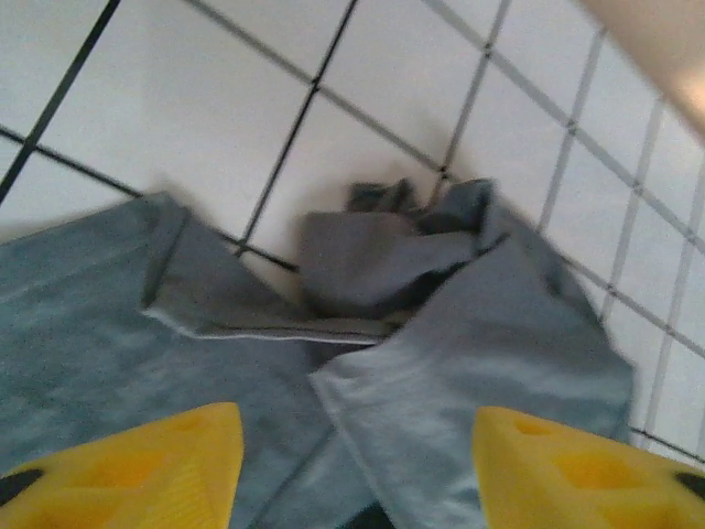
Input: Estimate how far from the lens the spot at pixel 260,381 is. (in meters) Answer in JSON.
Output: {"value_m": 0.23}
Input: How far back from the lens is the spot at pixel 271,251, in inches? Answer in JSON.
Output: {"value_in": 9}
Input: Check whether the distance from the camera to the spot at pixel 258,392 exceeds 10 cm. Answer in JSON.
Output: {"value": true}
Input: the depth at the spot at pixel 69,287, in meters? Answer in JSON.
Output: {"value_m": 0.19}
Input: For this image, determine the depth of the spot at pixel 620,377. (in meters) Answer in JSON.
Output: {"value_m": 0.26}
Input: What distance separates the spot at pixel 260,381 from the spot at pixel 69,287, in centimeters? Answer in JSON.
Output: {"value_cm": 10}
